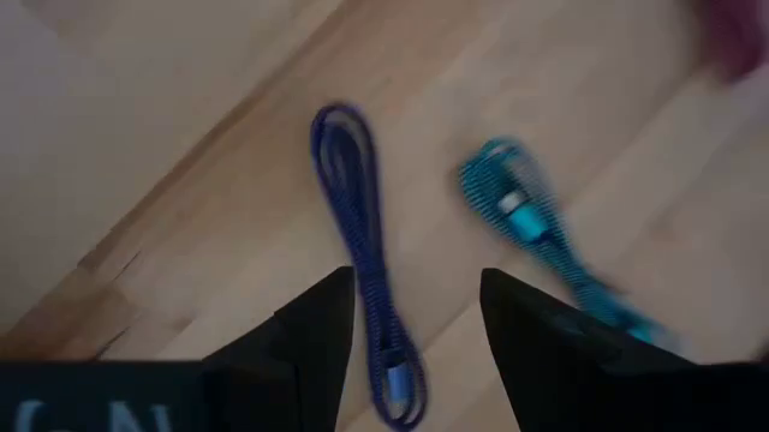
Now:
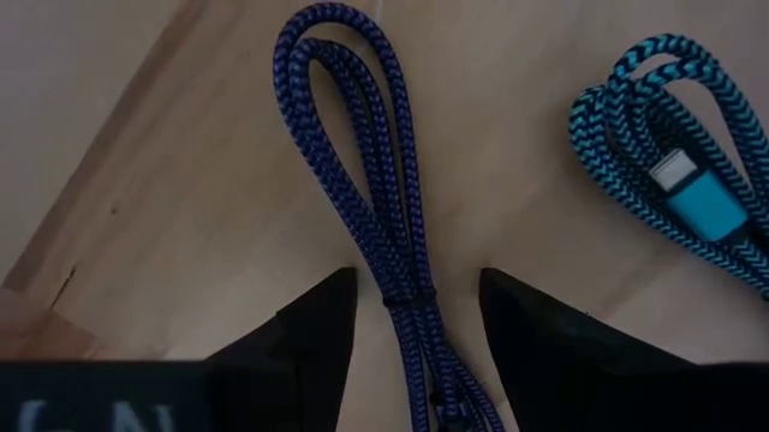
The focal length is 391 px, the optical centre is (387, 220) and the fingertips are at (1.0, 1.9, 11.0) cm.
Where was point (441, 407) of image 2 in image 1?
[387, 350]
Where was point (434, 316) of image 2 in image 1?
[385, 288]
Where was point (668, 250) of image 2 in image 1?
[513, 252]
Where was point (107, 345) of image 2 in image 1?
[148, 313]
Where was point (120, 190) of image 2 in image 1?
[182, 203]
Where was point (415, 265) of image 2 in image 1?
[377, 254]
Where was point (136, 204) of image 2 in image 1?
[193, 213]
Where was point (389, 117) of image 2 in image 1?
[368, 172]
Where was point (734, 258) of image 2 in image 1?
[543, 251]
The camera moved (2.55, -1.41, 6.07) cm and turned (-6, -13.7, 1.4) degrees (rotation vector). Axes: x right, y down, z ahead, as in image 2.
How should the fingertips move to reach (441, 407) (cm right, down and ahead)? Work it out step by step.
Match in image 1: (387, 350)
Lens distortion: small
With the camera's turn undone = (387, 350) rotated by (6, 13.7, -1.4) degrees = (484, 308)
Shift in y = 308 − 407 = -99 px
Pixels from centre = 308 − 220 = 88 px
Depth = (focal length × move down − pixels from centre × move ahead) / shift = (391 × (-1.41) − 88 × 6.07) / (-99) = (-551.31 − 534.16) / (-99) = -1085.47 / (-99) = 11.0 cm
Right of the camera = (x − centre x) × depth / focal length = (441 − 387) × 11.0 / 391 = 1.5 cm
Down from the camera = (y − centre y) × depth / focal length = (407 − 220) × 11.0 / 391 = 5.3 cm
Offset = (right, down, depth) − fingertips = (1.5, 5.3, 11.0) − (1.0, 1.9, 11.0) = (0.5, 3.4, 0.0) cm
Between the fingers? no
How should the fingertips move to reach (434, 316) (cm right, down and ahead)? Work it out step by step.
Match in image 1: (385, 288)
Lens distortion: small
With the camera's turn undone = (385, 288) rotated by (6, 13.7, -1.4) degrees = (481, 246)
Shift in y = 246 − 316 = -70 px
Pixels from centre = 246 − 220 = 26 px
Depth = (focal length × move down − pixels from centre × move ahead) / shift = (391 × (-1.41) − 26 × 6.07) / (-70) = (-551.31 − 157.82) / (-70) = -709.13 / (-70) = 10.1 cm
Right of the camera = (x − centre x) × depth / focal length = (434 − 387) × 10.1 / 391 = 1.2 cm
Down from the camera = (y − centre y) × depth / focal length = (316 − 220) × 10.1 / 391 = 2.5 cm
Offset = (right, down, depth) − fingertips = (1.2, 2.5, 10.1) − (1.0, 1.9, 11.0) = (0.2, 0.6, -0.9) cm
Between the fingers? yes
